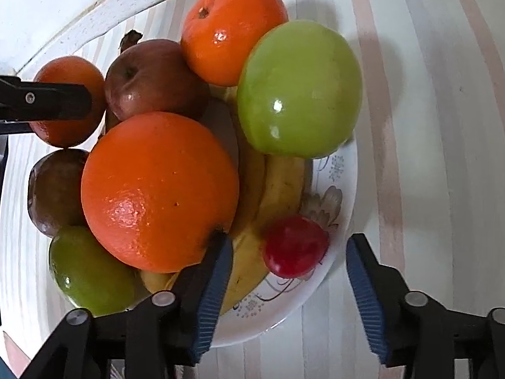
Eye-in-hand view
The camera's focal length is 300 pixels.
- object width the small red tomato (mm): 27
- distance camera to the small red tomato (mm): 132
